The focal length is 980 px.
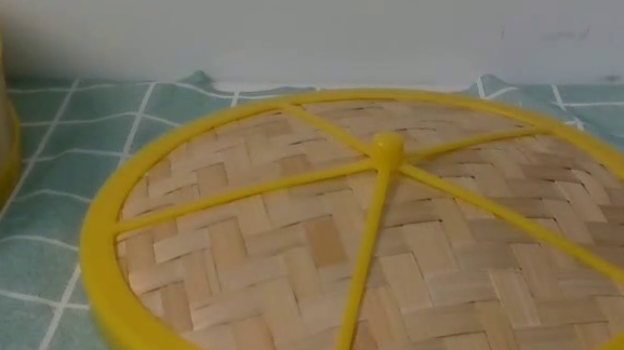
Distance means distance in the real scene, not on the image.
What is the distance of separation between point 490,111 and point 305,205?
0.138 m

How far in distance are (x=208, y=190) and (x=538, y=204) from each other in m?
0.141

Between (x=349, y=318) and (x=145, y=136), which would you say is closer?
(x=349, y=318)

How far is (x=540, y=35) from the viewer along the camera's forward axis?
0.555 m

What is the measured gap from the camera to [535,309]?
0.353m

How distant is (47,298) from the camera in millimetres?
399

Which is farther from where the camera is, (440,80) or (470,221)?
(440,80)

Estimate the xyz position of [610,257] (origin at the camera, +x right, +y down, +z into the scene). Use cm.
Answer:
(11.8, 3.3, 38.5)

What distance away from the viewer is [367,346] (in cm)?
33.8

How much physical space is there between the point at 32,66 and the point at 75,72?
0.079ft

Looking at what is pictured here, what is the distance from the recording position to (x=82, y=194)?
0.464m

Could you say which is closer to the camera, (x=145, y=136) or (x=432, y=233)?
(x=432, y=233)

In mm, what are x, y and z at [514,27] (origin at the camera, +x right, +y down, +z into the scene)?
(113, -82, 553)

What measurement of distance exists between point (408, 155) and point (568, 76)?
0.186 m

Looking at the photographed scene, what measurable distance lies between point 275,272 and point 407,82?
0.232 m

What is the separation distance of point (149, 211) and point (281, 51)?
17.6 centimetres

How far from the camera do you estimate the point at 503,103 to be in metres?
0.549

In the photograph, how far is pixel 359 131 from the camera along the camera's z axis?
462mm

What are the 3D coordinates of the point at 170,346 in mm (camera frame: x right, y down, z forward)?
(-51, 61, 347)

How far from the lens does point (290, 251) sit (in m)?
0.378

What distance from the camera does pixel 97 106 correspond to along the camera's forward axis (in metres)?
0.547
